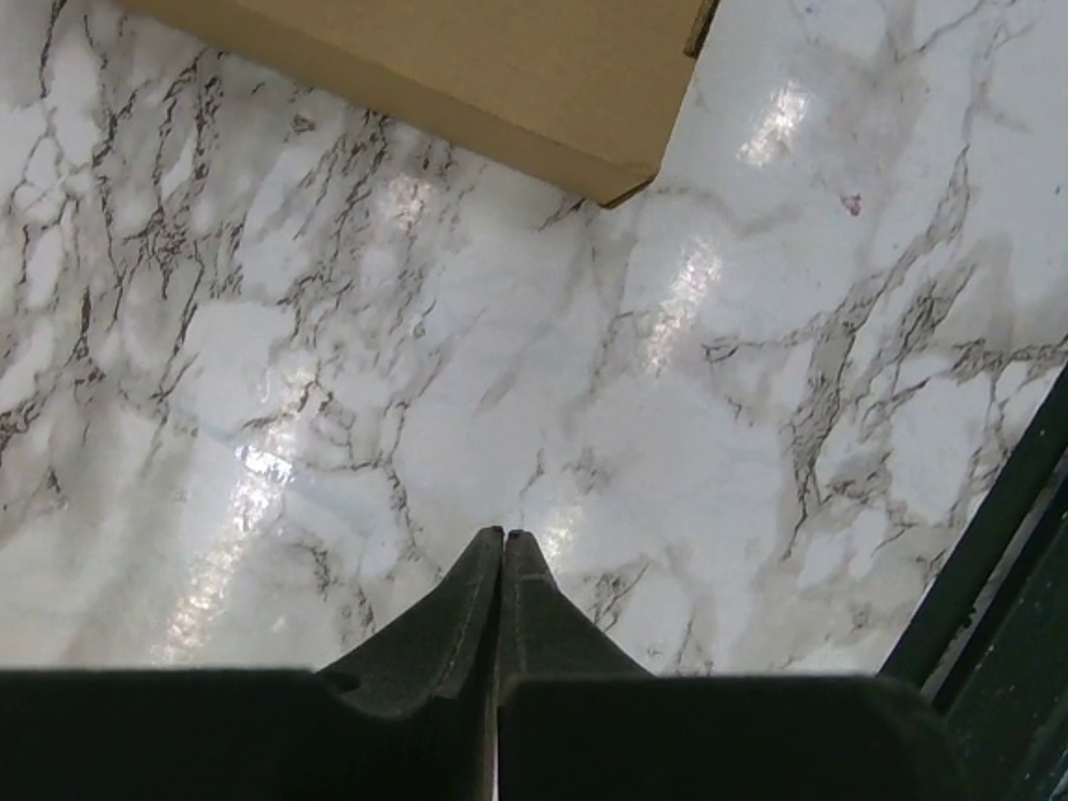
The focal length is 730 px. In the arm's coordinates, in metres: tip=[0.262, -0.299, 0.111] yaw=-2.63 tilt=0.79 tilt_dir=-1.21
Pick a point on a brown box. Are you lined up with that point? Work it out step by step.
Brown box: at (558, 88)
Spot straight below the gripper: (473, 485)
Gap right in the picture: about 0.018 m
Gap up in the picture: about 0.106 m
Picture right, in the arm's axes = (cos(yaw), sin(yaw)) = (cos(-2.63), sin(-2.63)) = (-0.872, -0.490)
Picture up, in the arm's axes = (-sin(yaw), cos(yaw)) = (0.490, -0.872)
Move = gap right * picture right + gap up * picture up = 0.018 * (-0.872, -0.490) + 0.106 * (0.490, -0.872) = (0.036, -0.101) m
Goal = tip + move = (0.262, -0.299) + (0.036, -0.101) = (0.298, -0.400) m
Distance to move = sqrt(0.036^2 + (-0.101)^2) = 0.107 m
Lined up (within 0.02 m)? 0.107 >= 0.02, so no
